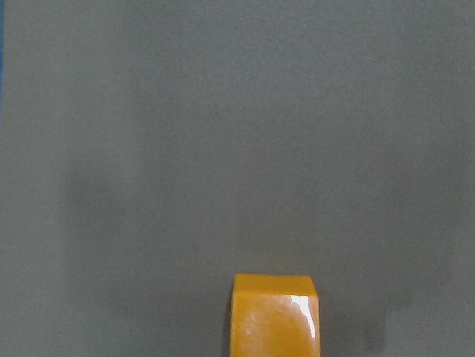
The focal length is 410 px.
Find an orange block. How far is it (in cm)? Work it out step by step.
Pixel: (274, 335)
Endpoints: (231, 333), (319, 333)
Span in the image = 319 - 231 = 88 px
Real span ≈ 3.0 cm
Distance = focal length × real span / span in the image = 410 × 3.0 / 88 = 14.0 cm
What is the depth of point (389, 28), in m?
0.156
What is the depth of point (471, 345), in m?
0.173
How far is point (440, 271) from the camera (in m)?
0.168
